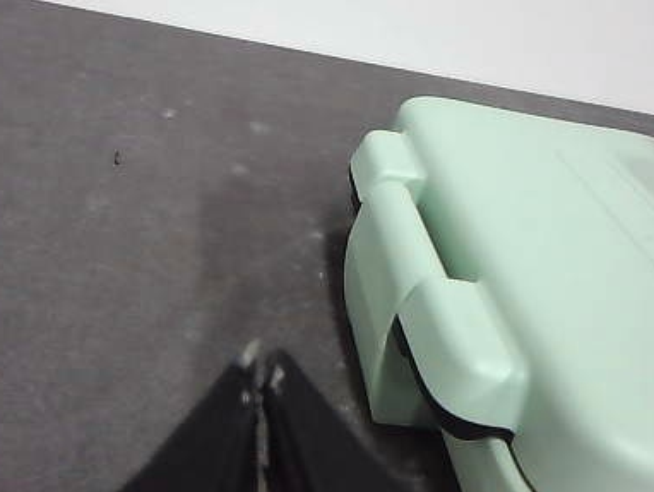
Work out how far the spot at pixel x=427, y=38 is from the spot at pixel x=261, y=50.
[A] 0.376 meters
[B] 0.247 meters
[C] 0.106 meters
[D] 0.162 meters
D
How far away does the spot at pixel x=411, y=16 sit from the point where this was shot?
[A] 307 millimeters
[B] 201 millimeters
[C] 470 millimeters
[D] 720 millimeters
D
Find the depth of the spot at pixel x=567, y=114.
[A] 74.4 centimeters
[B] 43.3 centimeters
A
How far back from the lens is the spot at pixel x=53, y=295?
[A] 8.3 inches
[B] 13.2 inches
B
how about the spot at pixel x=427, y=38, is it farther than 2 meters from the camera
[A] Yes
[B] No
B
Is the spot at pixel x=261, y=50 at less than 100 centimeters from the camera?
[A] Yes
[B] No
A
